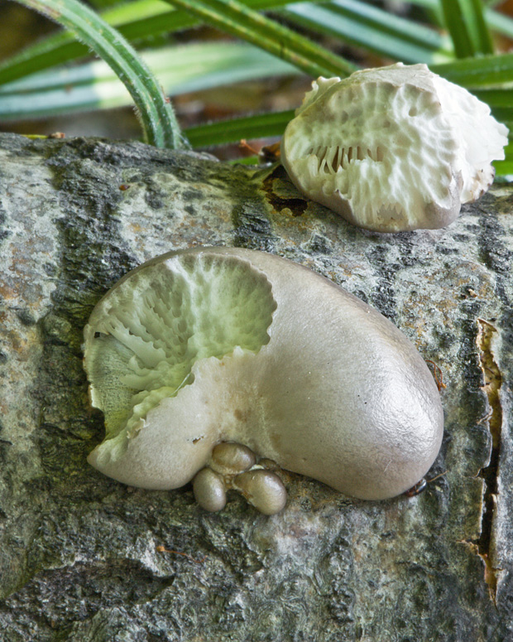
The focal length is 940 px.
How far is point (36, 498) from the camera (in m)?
0.19
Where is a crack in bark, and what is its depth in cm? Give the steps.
Position in the image: (495, 453)
Edge pixels: (487, 321), (495, 600)
Apparent size = √((495 - 487)² + (600 - 321)²) = 279 px
Physical size ≈ 5.8 cm
Distance from the camera = focal length · physical size / apparent size = 940 · 5.8 / 279 = 19.5 cm
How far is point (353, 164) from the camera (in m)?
0.21
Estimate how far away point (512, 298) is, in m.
0.21
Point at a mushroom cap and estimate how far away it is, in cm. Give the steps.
Position in the image: (256, 374)
Edge pixels: (87, 340), (442, 414)
Apparent size = √((442 - 87)² + (414 - 340)²) = 363 px
Physical size ≈ 7.2 cm
Distance from the camera = focal length · physical size / apparent size = 940 · 7.2 / 363 = 18.6 cm
